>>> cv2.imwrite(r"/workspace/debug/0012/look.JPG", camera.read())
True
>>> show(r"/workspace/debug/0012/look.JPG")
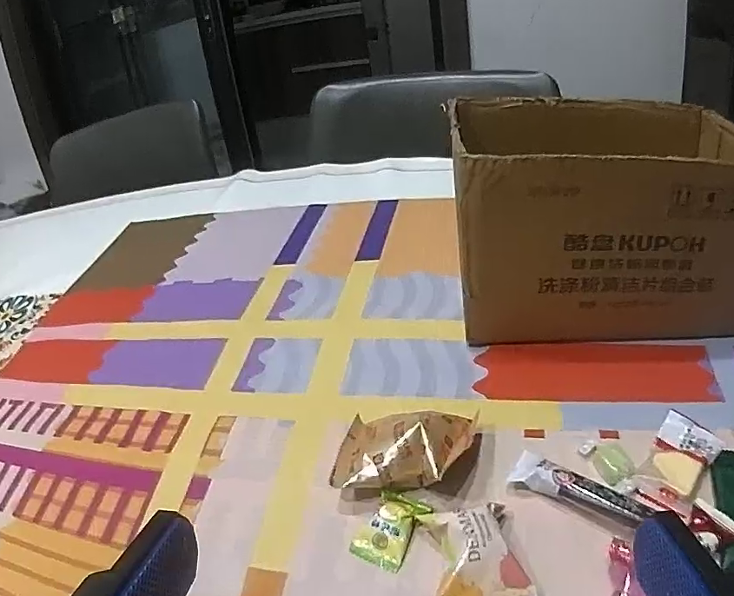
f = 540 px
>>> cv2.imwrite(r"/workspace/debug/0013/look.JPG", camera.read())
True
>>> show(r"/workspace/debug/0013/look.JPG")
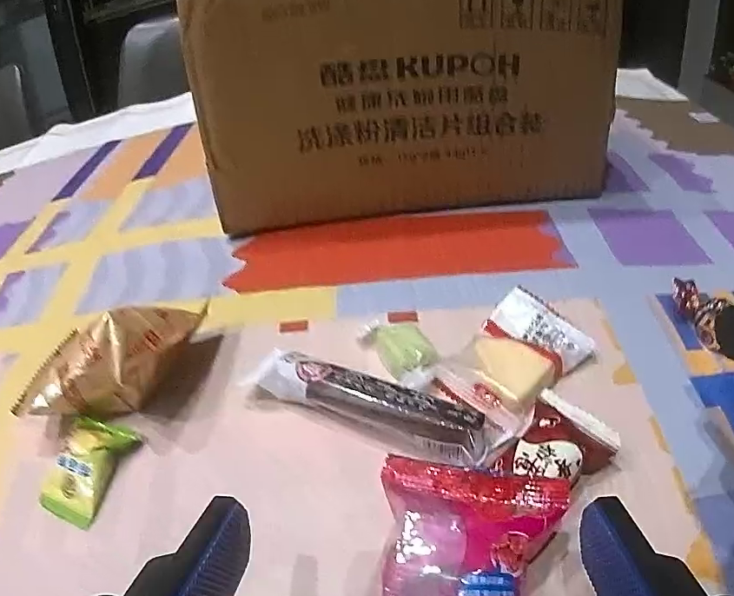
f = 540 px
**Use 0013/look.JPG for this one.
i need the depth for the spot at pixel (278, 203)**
It's 30.1 centimetres away.

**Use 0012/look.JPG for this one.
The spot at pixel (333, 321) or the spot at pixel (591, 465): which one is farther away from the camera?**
The spot at pixel (333, 321) is deeper.

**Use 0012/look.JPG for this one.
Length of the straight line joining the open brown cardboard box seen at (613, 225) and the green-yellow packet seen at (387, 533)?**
I get 23.9 centimetres.

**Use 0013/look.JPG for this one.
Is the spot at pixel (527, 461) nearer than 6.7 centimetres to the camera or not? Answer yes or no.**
no

